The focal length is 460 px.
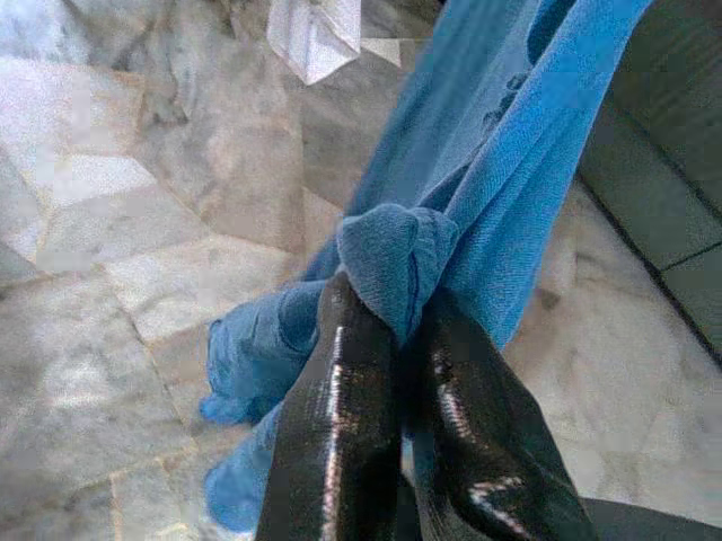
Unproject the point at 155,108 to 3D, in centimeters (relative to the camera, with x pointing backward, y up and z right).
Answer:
(-85.9, 30.8, -39.8)

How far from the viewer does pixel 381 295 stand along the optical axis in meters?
0.073

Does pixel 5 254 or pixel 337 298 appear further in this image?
pixel 5 254

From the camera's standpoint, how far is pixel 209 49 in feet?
3.136

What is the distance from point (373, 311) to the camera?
7.3cm

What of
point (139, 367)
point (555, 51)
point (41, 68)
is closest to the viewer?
point (555, 51)

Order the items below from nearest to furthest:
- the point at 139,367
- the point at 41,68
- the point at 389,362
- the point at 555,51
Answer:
the point at 389,362, the point at 555,51, the point at 139,367, the point at 41,68

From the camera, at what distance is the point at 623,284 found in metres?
0.992

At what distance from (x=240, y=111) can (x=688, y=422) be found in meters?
1.082

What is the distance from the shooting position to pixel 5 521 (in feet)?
1.801

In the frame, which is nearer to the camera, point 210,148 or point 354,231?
point 354,231

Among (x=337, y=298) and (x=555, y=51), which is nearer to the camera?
(x=337, y=298)

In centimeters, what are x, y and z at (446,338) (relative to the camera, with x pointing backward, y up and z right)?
(-7.0, -1.0, 1.3)

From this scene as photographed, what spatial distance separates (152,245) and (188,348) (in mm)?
190

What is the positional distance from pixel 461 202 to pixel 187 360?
670mm

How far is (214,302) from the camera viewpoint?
0.735 m

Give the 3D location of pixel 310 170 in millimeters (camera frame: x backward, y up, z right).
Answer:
(-894, 196, -106)

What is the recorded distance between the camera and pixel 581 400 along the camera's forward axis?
850 millimetres

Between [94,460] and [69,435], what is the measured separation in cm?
4.8

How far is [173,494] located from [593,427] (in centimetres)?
71.7

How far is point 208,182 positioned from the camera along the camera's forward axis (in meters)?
0.824

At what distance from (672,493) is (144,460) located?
0.899 meters

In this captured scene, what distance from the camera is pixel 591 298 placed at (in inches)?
37.45
